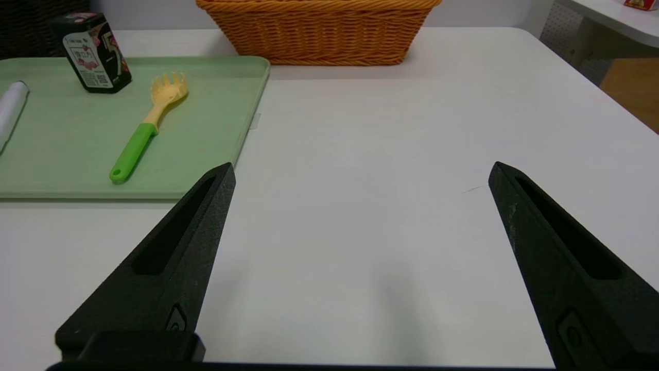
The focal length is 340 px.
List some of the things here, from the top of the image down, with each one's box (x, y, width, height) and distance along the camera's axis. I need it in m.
- brown wicker basket: [196, 0, 246, 65], 0.403 m
- black box: [51, 13, 81, 80], 0.356 m
- green tray: [0, 56, 269, 143], 0.325 m
- green spaghetti spoon: [110, 72, 78, 111], 0.377 m
- white marker: [0, 81, 29, 72], 0.357 m

